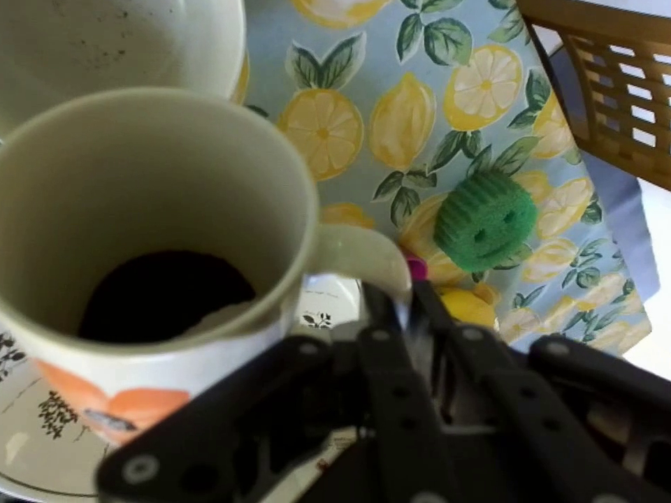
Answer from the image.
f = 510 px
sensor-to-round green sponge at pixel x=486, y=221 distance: 47.0 centimeters
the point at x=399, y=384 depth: 10.0 centimeters
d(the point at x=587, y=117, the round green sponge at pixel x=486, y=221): 59.4 centimeters
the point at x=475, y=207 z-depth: 46.3 centimeters
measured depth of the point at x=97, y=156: 16.4 centimeters
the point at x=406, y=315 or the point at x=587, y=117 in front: the point at x=406, y=315
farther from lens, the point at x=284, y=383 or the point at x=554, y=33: the point at x=554, y=33
